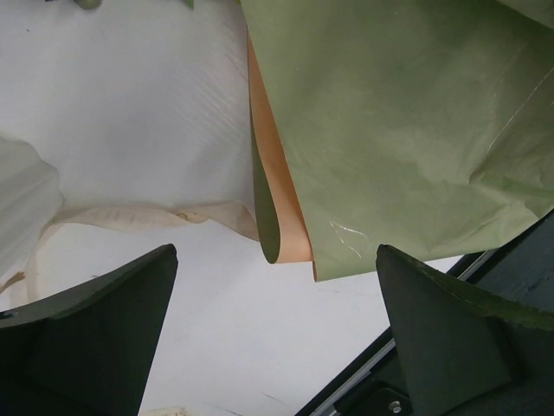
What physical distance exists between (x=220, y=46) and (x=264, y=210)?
11.5 centimetres

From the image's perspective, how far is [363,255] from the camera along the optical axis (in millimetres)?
244

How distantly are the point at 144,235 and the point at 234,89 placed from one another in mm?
134

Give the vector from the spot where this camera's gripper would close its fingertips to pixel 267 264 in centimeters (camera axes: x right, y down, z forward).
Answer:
(-0.9, 2.8, 15.2)

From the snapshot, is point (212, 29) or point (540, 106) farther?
point (540, 106)

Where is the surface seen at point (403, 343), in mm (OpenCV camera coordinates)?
(43, 45, 117)

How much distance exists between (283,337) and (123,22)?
0.967 ft

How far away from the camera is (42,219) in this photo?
0.221 meters

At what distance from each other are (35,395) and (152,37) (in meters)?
0.214

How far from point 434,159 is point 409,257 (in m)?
0.151

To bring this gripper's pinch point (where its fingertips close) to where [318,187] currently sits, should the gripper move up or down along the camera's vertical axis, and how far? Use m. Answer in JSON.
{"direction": "up", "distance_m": 0.035}

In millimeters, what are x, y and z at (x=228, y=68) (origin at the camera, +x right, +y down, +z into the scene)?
(-35, -99, 231)

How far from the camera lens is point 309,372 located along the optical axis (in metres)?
0.367

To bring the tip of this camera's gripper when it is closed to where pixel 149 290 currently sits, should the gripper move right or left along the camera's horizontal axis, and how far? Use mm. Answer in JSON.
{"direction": "left", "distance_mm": 44}

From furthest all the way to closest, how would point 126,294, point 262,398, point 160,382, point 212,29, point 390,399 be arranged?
point 390,399, point 262,398, point 160,382, point 212,29, point 126,294

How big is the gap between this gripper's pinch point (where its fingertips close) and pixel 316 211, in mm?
89

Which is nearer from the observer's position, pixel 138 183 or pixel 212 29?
pixel 212 29

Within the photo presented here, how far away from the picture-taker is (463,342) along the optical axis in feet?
0.259

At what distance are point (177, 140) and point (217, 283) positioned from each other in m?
0.129

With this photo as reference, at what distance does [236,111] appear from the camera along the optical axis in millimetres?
243

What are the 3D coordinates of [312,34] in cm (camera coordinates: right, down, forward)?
(2.1, -11.6, 21.9)

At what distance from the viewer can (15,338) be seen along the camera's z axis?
0.194 ft

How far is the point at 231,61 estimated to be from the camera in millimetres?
229

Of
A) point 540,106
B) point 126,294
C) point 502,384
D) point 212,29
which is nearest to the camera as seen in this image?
point 502,384

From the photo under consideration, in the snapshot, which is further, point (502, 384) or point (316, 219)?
point (316, 219)

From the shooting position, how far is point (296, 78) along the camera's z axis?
224mm

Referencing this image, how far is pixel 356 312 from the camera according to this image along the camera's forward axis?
34.1cm
